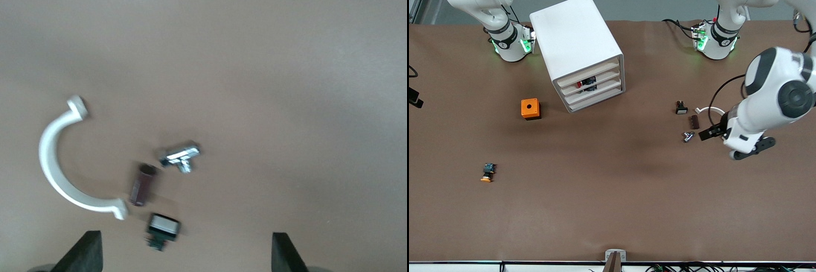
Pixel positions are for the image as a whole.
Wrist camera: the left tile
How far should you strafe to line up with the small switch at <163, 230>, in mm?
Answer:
55 mm left
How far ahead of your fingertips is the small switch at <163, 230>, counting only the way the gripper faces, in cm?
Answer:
28.5 cm
